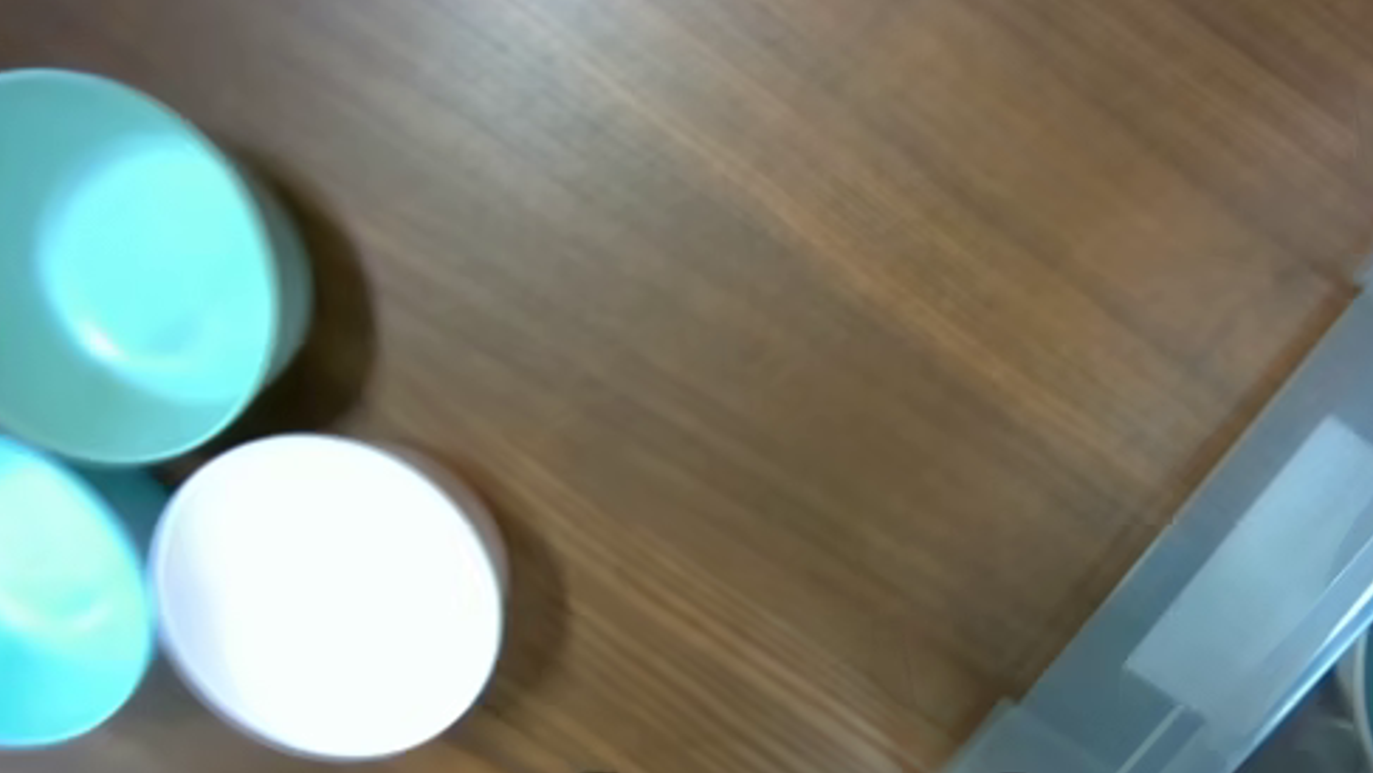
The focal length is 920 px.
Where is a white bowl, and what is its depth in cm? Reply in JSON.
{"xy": [325, 543], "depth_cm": 32.6}
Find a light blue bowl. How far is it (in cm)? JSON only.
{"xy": [108, 263], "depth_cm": 32.7}
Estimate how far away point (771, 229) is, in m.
0.325
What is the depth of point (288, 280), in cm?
30.1
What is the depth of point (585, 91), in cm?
31.3
